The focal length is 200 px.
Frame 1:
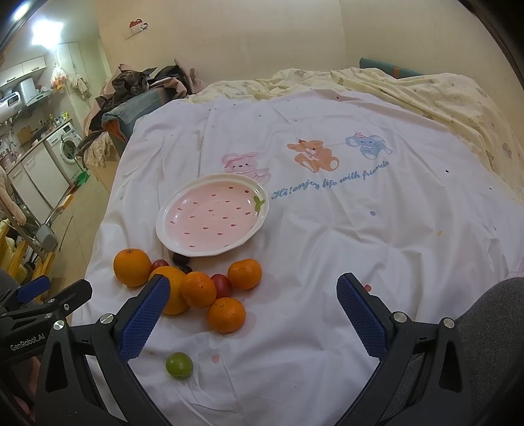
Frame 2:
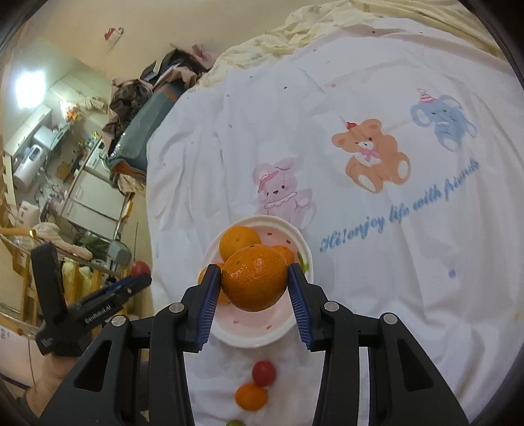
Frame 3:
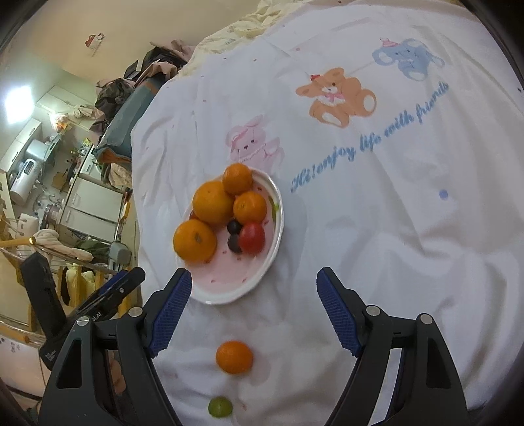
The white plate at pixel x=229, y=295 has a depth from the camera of 9 in.
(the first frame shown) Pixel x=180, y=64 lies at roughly 42 in from the camera.
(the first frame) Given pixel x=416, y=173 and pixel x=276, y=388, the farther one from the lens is pixel x=416, y=173.
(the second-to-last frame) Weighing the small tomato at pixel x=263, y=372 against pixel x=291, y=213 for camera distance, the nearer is the small tomato at pixel x=263, y=372.
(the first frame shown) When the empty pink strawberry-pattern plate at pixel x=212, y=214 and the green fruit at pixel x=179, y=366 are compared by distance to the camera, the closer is the green fruit.
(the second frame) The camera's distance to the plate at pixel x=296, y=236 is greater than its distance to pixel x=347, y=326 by 8 in.
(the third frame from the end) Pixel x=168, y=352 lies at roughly 7 in from the camera.
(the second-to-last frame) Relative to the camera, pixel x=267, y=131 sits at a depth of 16 in.
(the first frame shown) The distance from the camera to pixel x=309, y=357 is 7 in.
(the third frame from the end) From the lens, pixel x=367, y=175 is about 14 in away.
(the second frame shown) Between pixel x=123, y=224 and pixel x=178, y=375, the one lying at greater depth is pixel x=123, y=224.
